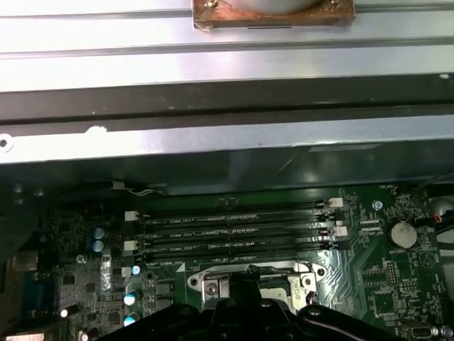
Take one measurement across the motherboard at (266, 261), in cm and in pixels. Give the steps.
Actual size ~ 29.3 cm
Endpoints: (54, 263), (440, 261)
Size in pixels = sqrt((440 - 54)**2 + (263 - 261)**2) = 386 px
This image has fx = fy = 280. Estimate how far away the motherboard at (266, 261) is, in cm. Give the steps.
Depth = focal length * actual size / size in pixels = 280 * 29.3 / 386 = 21.3 cm
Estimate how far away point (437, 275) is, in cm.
21.4
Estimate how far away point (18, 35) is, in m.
0.26
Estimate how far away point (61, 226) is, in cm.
21.2
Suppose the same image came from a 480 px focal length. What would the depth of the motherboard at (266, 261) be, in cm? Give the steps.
Depth = focal length * actual size / size in pixels = 480 * 29.3 / 386 = 36.4 cm
